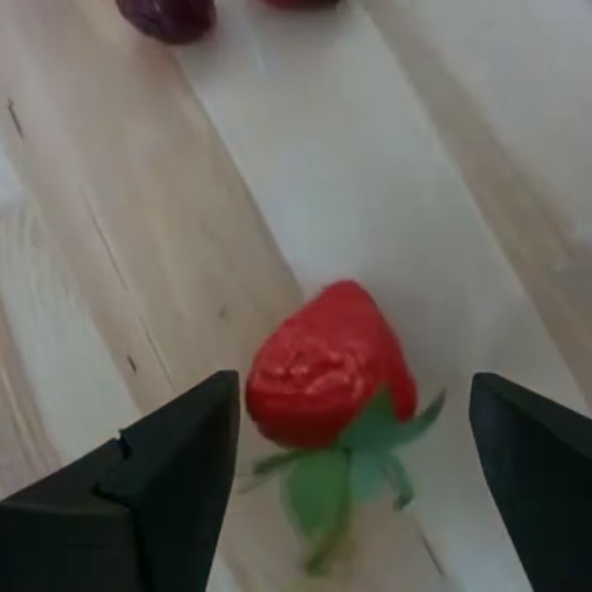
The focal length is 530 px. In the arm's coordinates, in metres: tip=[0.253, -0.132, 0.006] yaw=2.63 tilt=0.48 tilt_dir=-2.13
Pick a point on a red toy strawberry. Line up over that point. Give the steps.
Red toy strawberry: pixel (331, 392)
Spot straight below the gripper: (358, 394)
Gap right in the picture ≈ -0.006 m
Gap up in the picture ≈ 0.001 m
Picture right, in the arm's axes = (cos(yaw), sin(yaw)) = (cos(2.63), sin(2.63)) = (-0.872, 0.490)
Picture up, in the arm's axes = (-sin(yaw), cos(yaw)) = (-0.490, -0.872)
Move = gap right × picture right + gap up × picture up = -0.006 × (-0.872, 0.490) + 0.001 × (-0.490, -0.872) = (0.005, -0.004) m
Target = tip + move = (0.253, -0.132) + (0.005, -0.004) = (0.258, -0.136) m
Length of the move = √(0.005² + (-0.004)²) = 0.006 m
Lined up before the move (within 0.02 m)? 0.006 < 0.02, so yes
